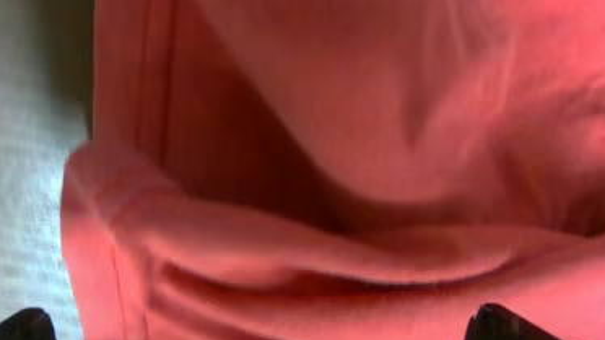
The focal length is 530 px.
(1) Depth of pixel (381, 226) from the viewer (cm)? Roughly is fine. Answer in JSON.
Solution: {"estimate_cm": 16}
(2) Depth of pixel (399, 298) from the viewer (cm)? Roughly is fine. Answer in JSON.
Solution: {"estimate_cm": 16}
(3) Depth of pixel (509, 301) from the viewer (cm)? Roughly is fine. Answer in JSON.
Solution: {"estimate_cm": 17}
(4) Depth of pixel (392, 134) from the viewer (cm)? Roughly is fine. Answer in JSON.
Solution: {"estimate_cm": 15}
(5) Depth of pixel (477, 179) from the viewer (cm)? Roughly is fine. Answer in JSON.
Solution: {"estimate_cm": 16}
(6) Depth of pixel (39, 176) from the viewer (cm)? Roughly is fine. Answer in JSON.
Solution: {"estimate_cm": 14}
